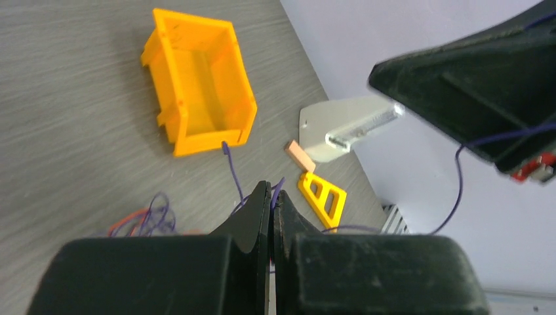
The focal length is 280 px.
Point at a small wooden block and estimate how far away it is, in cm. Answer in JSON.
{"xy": [294, 150], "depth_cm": 55.2}
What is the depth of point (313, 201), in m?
0.555
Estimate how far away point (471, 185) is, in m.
0.638
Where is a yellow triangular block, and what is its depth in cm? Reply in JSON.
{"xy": [317, 198], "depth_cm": 56.6}
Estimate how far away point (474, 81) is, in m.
0.140
